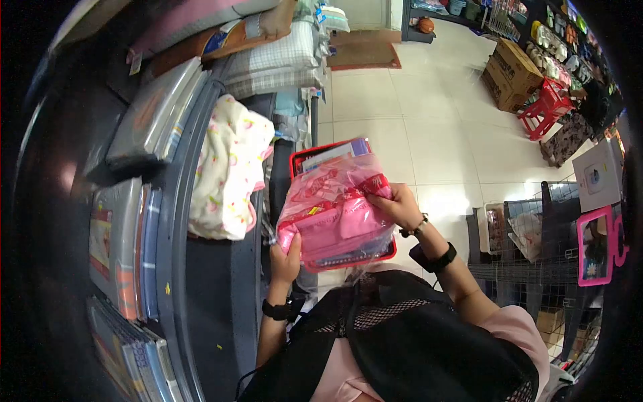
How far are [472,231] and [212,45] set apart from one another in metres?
1.601

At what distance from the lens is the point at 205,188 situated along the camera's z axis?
508mm

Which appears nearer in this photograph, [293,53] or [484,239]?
[293,53]

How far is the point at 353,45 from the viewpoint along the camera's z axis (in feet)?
5.546

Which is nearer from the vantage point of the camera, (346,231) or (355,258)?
(346,231)

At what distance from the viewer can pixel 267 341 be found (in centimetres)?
32.6

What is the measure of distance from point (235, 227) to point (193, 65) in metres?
0.434

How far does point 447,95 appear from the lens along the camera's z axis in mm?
1448

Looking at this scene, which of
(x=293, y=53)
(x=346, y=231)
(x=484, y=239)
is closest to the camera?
(x=346, y=231)

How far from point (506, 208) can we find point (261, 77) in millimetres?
1302

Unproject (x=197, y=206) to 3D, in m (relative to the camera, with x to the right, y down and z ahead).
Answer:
(-0.358, 0.022, 0.507)

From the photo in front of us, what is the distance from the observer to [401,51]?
1649 mm

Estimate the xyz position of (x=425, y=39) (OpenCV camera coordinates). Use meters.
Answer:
(1.149, -1.812, 1.597)

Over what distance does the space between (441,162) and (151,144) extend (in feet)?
5.305

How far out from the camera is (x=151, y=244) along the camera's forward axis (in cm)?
26.8

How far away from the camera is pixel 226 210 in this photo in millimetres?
520

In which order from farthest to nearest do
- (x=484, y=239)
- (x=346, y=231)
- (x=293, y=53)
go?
(x=484, y=239)
(x=293, y=53)
(x=346, y=231)

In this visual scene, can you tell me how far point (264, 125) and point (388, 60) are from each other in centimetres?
173.9

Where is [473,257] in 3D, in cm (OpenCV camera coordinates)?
(98.4, 38.3, 106.4)

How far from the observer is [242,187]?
557 millimetres

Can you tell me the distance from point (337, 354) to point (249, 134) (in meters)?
0.603

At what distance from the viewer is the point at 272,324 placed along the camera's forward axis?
338 mm
